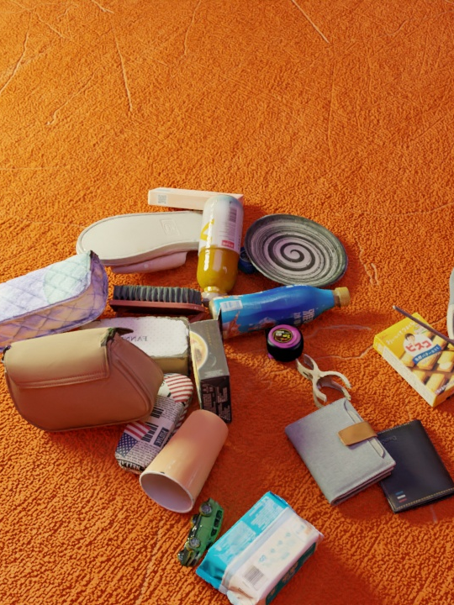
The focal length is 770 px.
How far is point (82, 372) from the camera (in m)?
0.991
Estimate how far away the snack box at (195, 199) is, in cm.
136.5
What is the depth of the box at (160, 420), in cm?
107.1
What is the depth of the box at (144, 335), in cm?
114.3
